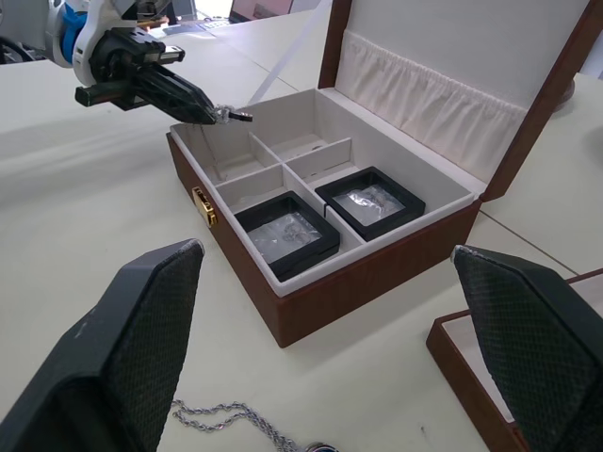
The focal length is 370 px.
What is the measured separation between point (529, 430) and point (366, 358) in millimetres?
167

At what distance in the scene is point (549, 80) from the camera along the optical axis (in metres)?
0.220

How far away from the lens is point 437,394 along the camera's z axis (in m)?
0.216

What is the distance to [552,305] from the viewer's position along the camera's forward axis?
0.067 m

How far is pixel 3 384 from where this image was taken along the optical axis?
0.731 ft

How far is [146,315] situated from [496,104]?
11.15 inches

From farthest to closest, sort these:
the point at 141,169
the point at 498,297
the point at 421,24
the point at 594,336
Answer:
the point at 141,169 > the point at 421,24 > the point at 498,297 > the point at 594,336

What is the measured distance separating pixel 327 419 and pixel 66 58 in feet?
1.152

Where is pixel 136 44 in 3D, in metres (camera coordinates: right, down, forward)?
(-0.132, -0.144, 0.290)

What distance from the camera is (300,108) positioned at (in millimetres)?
384

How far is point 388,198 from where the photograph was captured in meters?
0.318

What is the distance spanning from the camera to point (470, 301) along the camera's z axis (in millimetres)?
97

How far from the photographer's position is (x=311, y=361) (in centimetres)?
23.3

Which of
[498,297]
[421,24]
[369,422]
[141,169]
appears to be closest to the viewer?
[498,297]

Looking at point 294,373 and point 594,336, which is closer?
point 594,336

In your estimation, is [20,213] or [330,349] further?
[20,213]

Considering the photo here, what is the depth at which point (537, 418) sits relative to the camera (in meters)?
0.070

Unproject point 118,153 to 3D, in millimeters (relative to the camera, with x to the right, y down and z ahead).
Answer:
(-201, -78, 400)

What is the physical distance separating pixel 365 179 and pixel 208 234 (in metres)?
0.145

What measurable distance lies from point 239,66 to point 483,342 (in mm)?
584

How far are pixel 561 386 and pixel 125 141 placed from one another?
1.473ft

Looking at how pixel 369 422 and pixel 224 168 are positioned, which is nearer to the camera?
pixel 369 422

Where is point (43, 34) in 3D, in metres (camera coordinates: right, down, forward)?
(-0.217, -0.161, 0.305)
